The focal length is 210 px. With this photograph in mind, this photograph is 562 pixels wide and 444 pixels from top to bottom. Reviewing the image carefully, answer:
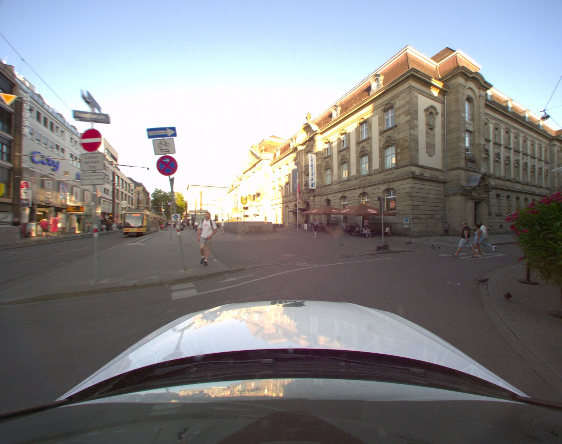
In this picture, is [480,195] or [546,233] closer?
[546,233]

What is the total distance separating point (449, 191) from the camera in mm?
24378

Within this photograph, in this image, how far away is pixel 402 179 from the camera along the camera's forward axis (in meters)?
22.8

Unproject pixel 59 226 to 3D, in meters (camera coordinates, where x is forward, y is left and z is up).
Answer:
(23.55, 25.22, -0.58)

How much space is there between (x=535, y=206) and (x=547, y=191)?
310 mm

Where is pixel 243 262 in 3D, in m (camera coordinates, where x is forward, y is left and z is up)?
(7.87, 1.54, -1.55)

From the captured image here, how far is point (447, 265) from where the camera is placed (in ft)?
25.3

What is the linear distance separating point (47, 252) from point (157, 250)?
674cm

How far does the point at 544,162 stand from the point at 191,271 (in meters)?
59.6

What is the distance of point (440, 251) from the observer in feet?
39.0

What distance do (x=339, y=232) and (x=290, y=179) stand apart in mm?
25180

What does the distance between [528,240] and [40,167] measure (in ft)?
160

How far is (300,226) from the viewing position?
3492 centimetres

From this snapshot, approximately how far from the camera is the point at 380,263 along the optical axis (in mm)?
8026

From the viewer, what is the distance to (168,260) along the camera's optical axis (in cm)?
832

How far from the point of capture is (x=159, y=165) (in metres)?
5.80

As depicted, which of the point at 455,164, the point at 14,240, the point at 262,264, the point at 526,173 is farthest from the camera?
the point at 526,173

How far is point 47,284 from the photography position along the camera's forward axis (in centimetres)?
511

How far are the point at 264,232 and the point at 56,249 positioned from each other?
17213mm

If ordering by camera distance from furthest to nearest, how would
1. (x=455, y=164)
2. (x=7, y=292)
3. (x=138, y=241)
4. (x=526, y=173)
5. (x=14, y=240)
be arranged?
(x=526, y=173) > (x=455, y=164) > (x=14, y=240) > (x=138, y=241) > (x=7, y=292)

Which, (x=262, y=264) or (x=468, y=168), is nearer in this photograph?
(x=262, y=264)

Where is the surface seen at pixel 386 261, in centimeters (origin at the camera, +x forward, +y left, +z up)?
(833, -401, -161)

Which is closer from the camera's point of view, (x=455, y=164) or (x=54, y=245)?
(x=54, y=245)
